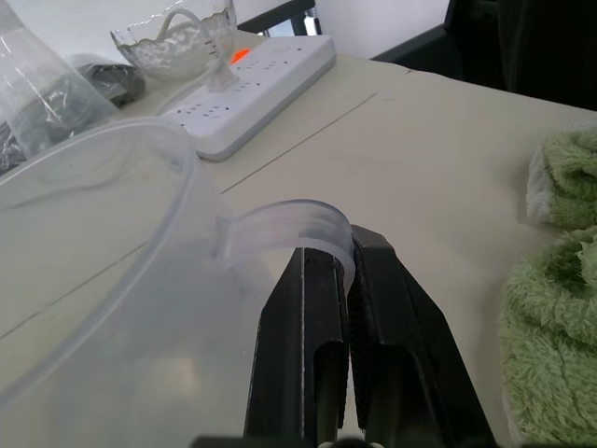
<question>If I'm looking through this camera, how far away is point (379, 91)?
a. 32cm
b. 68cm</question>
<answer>a.</answer>
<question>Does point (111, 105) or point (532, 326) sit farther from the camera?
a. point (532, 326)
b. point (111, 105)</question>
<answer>b.</answer>
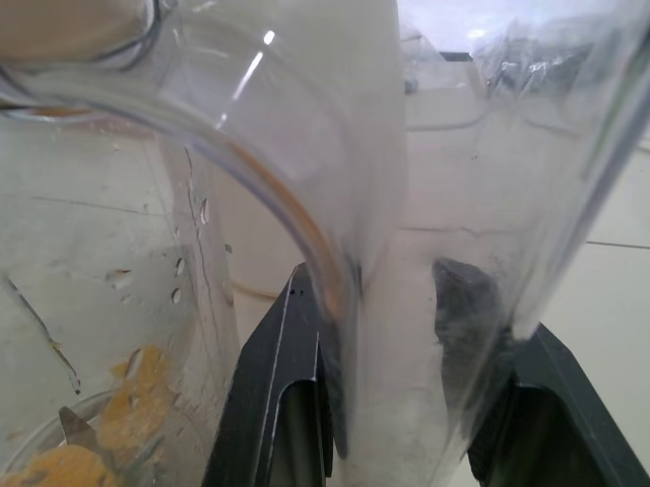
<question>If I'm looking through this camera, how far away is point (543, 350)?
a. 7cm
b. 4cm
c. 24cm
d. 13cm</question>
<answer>a.</answer>
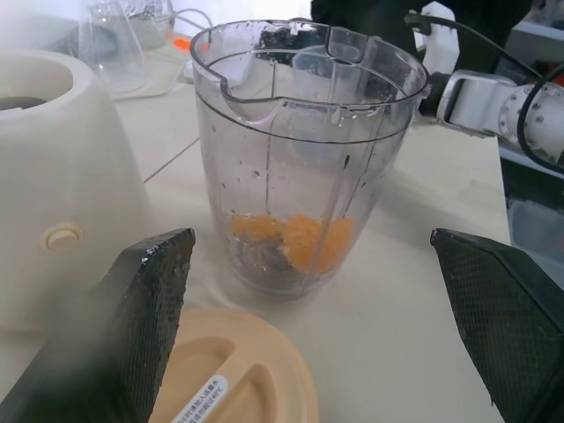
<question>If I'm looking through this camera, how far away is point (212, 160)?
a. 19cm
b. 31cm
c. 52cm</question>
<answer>a.</answer>
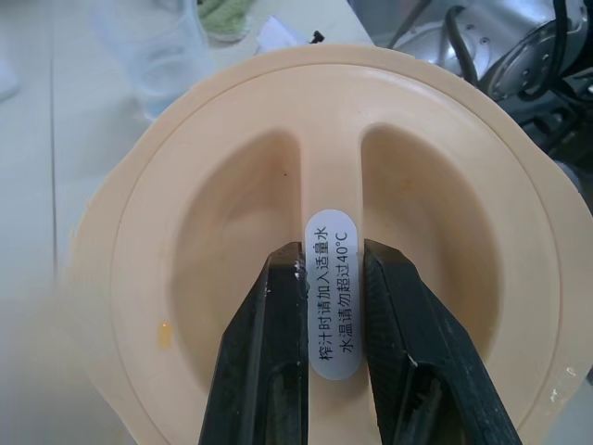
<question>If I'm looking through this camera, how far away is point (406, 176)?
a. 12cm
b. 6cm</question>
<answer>a.</answer>
